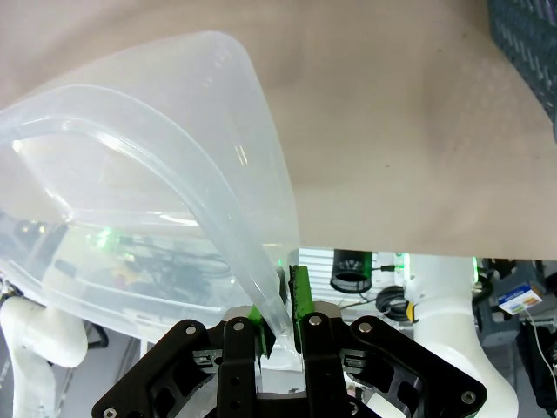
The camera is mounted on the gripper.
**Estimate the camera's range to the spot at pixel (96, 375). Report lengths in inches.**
Somewhere near 101.4 in.

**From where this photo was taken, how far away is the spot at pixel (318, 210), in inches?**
The camera is 14.8 in from the spot at pixel (318, 210).

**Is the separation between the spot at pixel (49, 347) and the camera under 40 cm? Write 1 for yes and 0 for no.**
0

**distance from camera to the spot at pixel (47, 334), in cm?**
The spot at pixel (47, 334) sits about 51.0 cm away.

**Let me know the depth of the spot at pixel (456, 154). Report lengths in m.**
The camera is 0.276 m from the spot at pixel (456, 154).

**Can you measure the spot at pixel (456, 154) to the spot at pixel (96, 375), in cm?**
Just about 351.5 cm.

